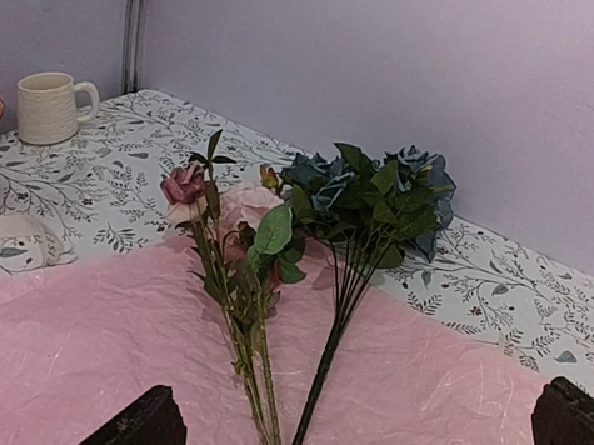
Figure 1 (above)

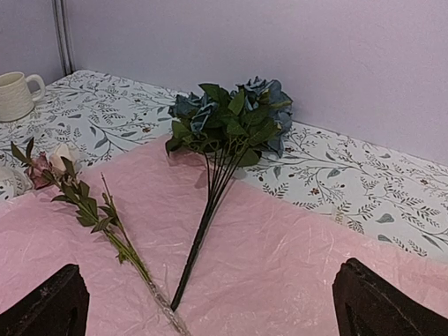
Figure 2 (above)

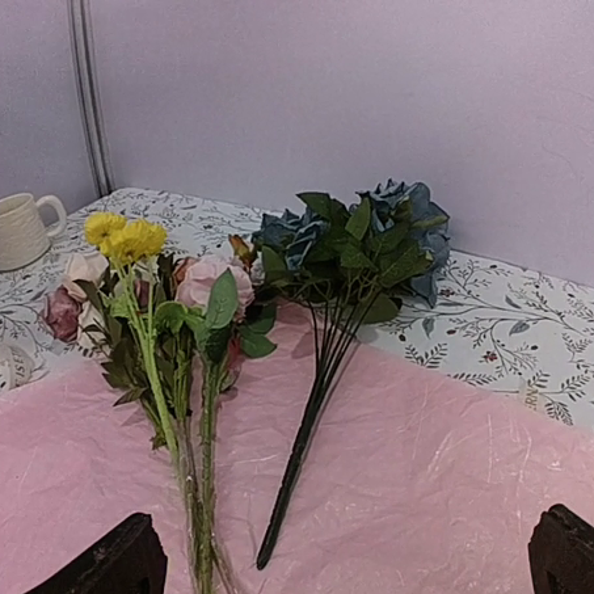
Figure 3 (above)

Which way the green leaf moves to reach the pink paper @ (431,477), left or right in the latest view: right.
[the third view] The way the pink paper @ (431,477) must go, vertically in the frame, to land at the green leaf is up.
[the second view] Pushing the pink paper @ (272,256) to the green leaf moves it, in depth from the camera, farther
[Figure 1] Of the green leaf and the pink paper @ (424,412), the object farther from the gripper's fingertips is the green leaf.
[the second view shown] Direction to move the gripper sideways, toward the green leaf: right.
